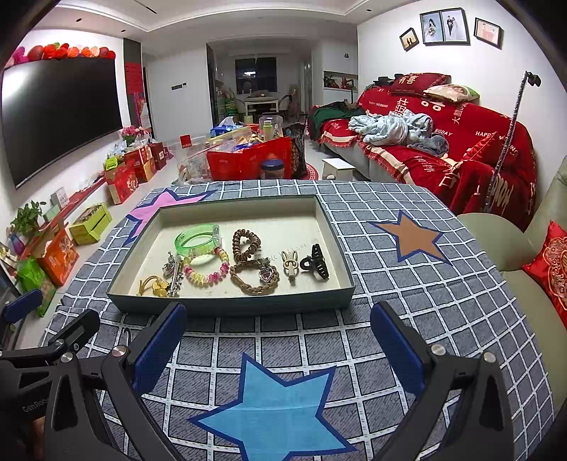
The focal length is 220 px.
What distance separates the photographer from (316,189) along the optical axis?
1.545ft

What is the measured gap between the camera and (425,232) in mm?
333

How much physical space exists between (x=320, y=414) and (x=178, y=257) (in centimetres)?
25.7

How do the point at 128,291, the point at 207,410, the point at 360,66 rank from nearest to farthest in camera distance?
the point at 207,410 < the point at 128,291 < the point at 360,66

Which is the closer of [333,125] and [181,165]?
[181,165]

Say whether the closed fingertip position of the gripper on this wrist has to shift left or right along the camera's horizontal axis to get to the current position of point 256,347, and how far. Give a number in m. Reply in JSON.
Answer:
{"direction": "left", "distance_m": 0.022}

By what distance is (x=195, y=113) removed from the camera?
3867 millimetres

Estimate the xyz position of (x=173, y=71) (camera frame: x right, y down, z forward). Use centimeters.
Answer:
(-219.9, -361.8, 315.9)

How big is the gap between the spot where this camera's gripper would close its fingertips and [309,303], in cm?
9.4

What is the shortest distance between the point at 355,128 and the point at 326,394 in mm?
1853

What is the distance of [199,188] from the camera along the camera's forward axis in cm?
50.0

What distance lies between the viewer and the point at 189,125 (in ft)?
13.056

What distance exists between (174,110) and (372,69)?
12.851 ft

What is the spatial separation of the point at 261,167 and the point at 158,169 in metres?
2.417

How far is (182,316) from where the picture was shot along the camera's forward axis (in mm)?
101

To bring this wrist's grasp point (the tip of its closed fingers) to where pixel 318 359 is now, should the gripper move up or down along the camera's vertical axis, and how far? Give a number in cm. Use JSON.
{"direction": "down", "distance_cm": 7.4}

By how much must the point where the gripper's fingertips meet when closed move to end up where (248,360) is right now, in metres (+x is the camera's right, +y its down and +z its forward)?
(-0.029, 0.075, 0.055)

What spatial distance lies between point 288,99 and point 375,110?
12.067ft

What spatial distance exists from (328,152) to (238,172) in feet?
7.388

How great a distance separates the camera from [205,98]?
12.220ft

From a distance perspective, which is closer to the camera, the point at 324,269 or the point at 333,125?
the point at 324,269

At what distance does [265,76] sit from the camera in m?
4.464

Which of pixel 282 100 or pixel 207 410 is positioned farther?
pixel 282 100

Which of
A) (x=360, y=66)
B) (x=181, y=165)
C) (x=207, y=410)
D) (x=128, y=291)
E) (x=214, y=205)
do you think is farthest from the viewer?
(x=360, y=66)

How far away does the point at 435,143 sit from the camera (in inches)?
44.95

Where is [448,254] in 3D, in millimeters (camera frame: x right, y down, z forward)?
(286, 20, 283)

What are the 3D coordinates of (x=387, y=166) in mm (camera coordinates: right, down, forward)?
(687, -479, 1186)
